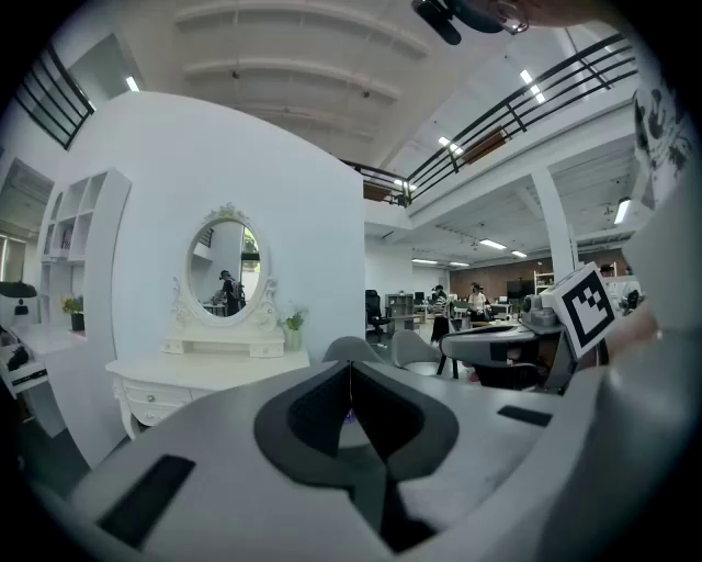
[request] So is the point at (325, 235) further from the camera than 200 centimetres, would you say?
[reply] No.
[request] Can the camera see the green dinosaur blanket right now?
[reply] No.
